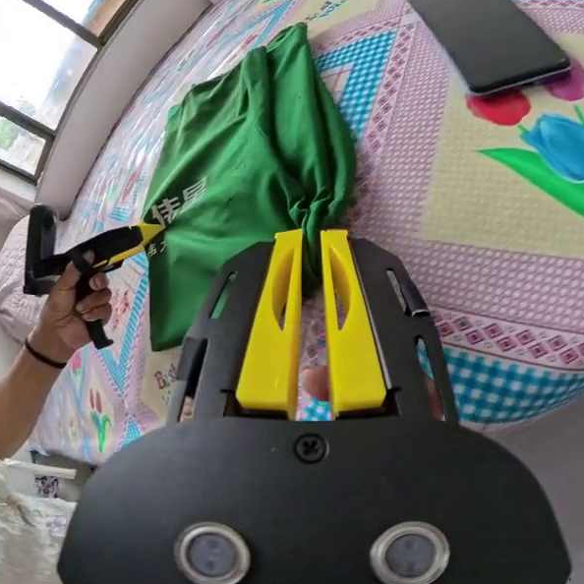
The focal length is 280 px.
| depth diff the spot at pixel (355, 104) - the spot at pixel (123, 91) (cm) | -130.8 |
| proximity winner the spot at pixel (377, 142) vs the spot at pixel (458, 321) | spot at pixel (458, 321) |
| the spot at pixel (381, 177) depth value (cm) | 20.2 |
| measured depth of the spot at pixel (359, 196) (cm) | 21.2 |
